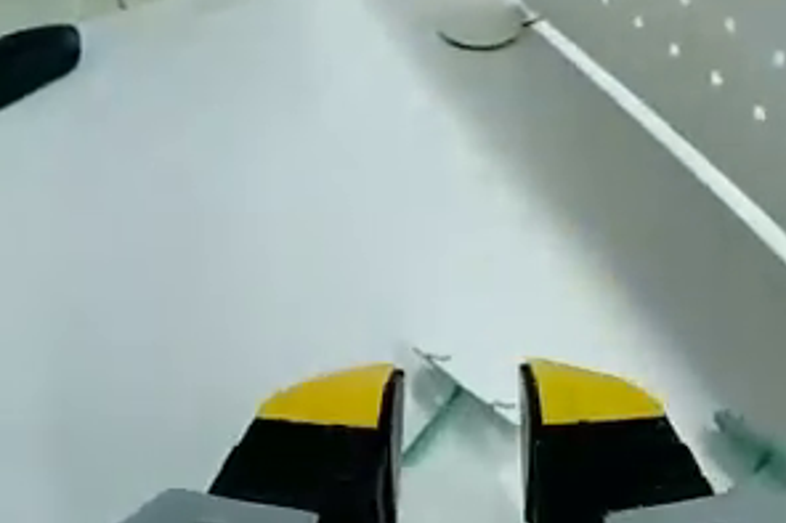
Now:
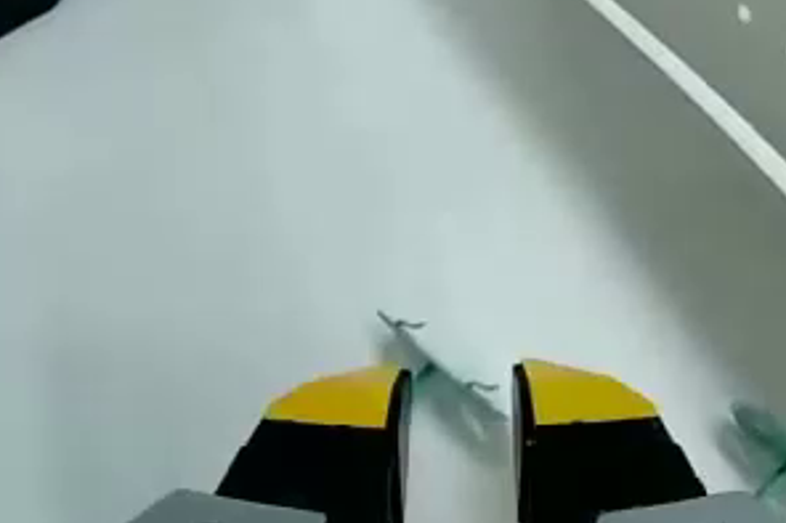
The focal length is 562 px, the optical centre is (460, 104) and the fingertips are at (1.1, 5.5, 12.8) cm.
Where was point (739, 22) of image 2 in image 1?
[713, 86]
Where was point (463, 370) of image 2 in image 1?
[487, 393]
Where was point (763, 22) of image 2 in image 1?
[733, 84]
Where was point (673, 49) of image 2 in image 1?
[656, 111]
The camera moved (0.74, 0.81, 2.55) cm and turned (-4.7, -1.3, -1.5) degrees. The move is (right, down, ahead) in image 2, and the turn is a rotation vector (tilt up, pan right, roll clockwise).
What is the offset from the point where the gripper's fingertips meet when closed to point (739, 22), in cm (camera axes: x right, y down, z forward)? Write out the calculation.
In image 1: (713, 86)
Lens distortion: too large to triangulate
Depth ≈ 18.9 cm
Right of the camera ≈ 10.3 cm
Down from the camera ≈ -3.0 cm
From the fingertips = (right, down, depth) - fingertips = (10.3, -3.0, 18.9) - (1.1, 5.5, 12.8) = (9.2, -8.5, 6.1) cm
Between the fingers? no
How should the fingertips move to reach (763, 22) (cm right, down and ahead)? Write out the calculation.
In image 1: (733, 84)
Lens distortion: too large to triangulate
Depth ≈ 17.7 cm
Right of the camera ≈ 10.7 cm
Down from the camera ≈ -2.9 cm
From the fingertips = (right, down, depth) - fingertips = (10.7, -2.9, 17.7) - (1.1, 5.5, 12.8) = (9.6, -8.4, 4.9) cm
Between the fingers? no
